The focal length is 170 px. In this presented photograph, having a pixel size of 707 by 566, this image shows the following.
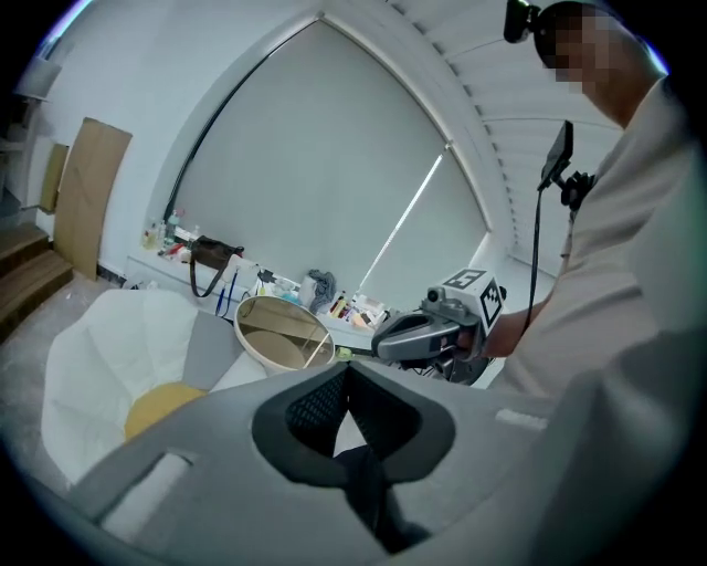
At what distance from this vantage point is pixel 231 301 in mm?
1028

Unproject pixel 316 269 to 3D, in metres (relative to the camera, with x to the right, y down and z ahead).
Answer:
(-0.316, -0.106, 1.447)

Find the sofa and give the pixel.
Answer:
(98, 354)

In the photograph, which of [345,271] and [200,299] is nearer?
[200,299]

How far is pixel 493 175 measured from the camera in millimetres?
1530

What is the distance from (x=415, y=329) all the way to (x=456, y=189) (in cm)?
237.3

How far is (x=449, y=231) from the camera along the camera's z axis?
201.0 centimetres

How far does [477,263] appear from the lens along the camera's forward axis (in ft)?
8.194

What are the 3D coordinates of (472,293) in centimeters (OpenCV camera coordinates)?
(14.8, 1.5, 18.1)

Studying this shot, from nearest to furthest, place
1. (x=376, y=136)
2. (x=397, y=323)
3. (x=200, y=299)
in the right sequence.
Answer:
(x=397, y=323), (x=200, y=299), (x=376, y=136)

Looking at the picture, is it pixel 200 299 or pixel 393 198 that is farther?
pixel 393 198

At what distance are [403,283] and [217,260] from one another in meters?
1.896

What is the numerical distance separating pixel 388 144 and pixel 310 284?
4.698ft

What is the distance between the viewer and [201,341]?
55.6 centimetres

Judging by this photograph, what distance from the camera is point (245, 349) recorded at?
2.176ft

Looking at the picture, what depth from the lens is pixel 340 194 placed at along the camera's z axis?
1.277 meters

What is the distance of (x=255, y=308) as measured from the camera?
1.133 meters

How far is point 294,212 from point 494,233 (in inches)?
128.08
